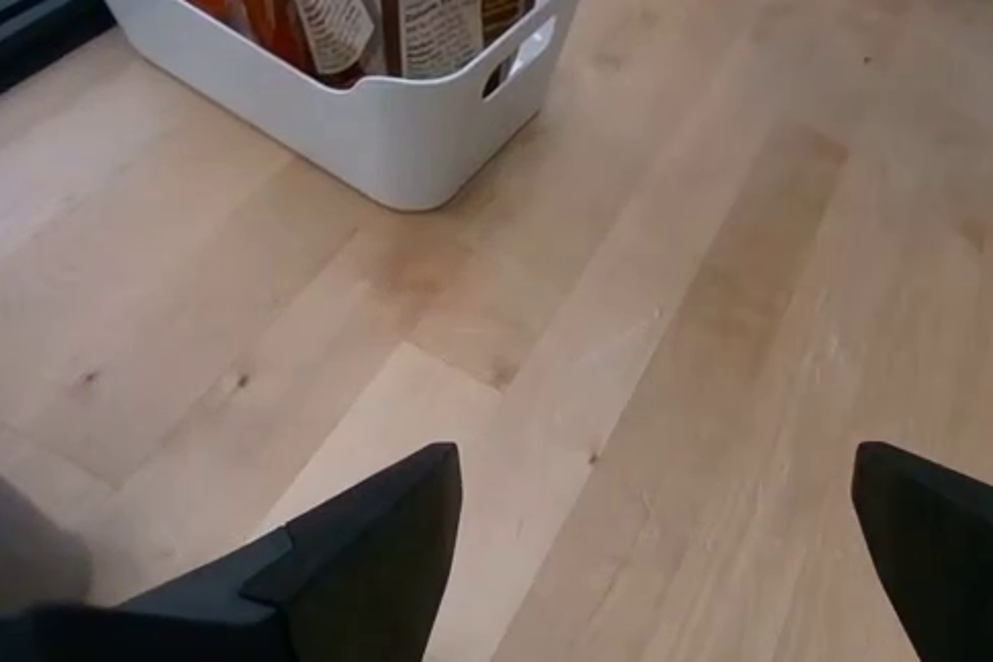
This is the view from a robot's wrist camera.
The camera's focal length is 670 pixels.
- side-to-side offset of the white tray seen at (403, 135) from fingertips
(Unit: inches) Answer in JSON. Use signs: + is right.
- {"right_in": -3.3}
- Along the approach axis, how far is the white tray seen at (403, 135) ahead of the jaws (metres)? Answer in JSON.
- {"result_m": 0.175}
